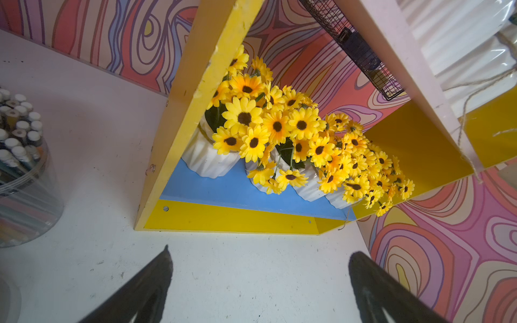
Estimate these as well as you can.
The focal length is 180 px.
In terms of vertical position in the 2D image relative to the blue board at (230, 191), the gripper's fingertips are further down.
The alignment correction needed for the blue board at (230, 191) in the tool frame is 48 mm left and 92 mm down.
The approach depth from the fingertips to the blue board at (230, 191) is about 182 mm.
